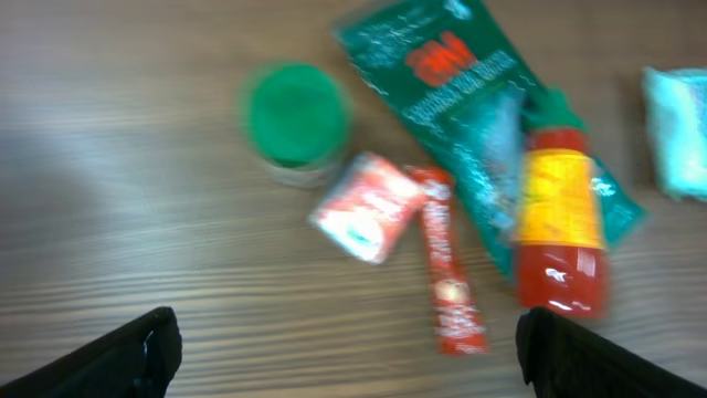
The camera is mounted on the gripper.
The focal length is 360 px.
The teal packet at (433, 54): how far in front of the fingers, along the direction the hand points? -> About 26.5 centimetres
up or down, tool frame, gripper line to the teal packet at (433, 54), how far -> Up by 4.9 centimetres
can u tell if the teal packet at (433, 54) is left or right of gripper -> Right
